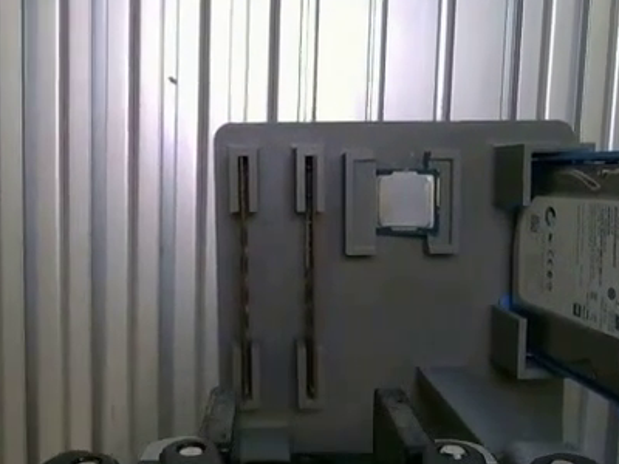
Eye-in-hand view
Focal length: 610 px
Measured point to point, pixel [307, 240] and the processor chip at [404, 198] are 6 cm apart.
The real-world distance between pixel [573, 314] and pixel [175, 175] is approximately 22 cm.
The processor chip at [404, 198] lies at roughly 35 cm from the camera.
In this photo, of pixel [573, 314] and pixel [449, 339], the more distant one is pixel [449, 339].
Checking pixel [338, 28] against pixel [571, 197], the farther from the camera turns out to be pixel [338, 28].
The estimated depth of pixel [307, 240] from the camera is 35 cm.
